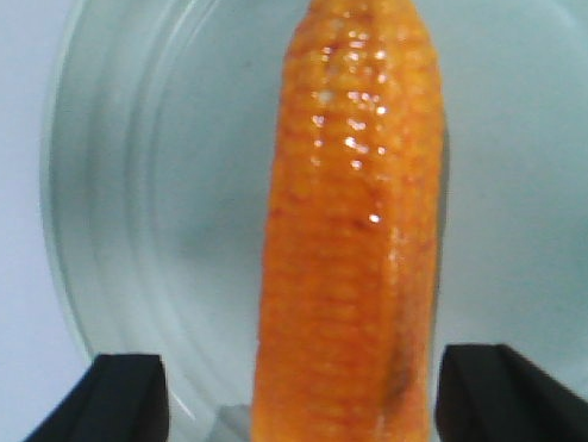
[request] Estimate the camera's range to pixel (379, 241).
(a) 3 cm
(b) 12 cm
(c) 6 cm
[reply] b
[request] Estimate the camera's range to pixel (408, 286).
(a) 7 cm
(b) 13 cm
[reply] b
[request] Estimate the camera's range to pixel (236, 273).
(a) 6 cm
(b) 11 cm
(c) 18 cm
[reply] c
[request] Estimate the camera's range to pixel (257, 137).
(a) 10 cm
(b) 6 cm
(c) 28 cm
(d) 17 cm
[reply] d
